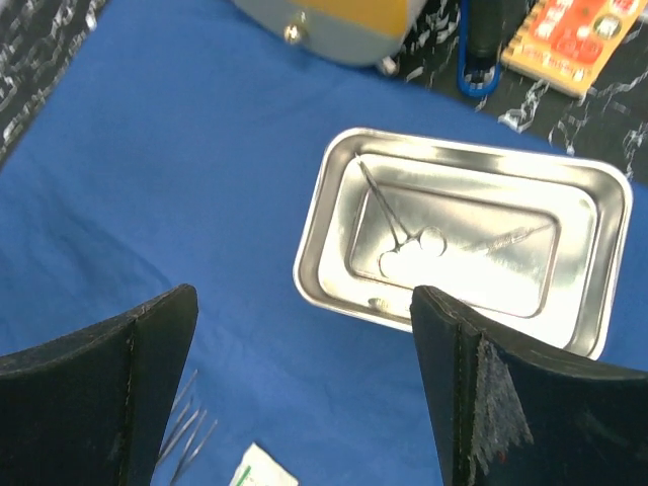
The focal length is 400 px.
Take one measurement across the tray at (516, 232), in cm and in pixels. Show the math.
Physical size ≈ 24.1 cm
Opposite edges: (308, 216), (619, 263)
Size in pixels = √((619 − 308)² + (263 − 216)²) = 315 px
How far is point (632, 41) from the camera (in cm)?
34.5
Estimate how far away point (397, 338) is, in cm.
35.3
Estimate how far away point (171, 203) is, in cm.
44.4
